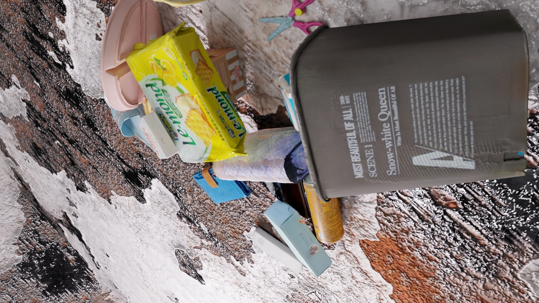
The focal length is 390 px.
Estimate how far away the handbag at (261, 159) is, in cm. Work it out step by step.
Opposite edges: (212, 163), (305, 155)
True size parallel to the image plane ≈ 17.2 cm
Apparent size = √((305 - 212)² + (163 - 155)²) = 93 px
Distance from the camera = focal length · true size / apparent size = 390 · 17.2 / 93 = 72.1 cm
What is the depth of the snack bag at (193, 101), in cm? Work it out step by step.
Opposite edges: (157, 37), (222, 159)
True size parallel to the image plane ≈ 23.9 cm
Apparent size = √((222 - 157)² + (159 - 37)²) = 138 px
Distance from the camera = focal length · true size / apparent size = 390 · 23.9 / 138 = 67.5 cm
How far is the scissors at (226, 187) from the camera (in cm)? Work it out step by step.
Opposite edges: (195, 173), (246, 197)
True size parallel to the image plane ≈ 14.0 cm
Apparent size = √((246 - 195)² + (197 - 173)²) = 56 px
Distance from the camera = focal length · true size / apparent size = 390 · 14.0 / 56 = 97.5 cm
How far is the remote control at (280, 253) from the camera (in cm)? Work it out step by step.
Opposite edges: (253, 233), (302, 267)
True size parallel to the image plane ≈ 15.0 cm
Apparent size = √((302 - 253)² + (267 - 233)²) = 60 px
Distance from the camera = focal length · true size / apparent size = 390 · 15.0 / 60 = 97.5 cm
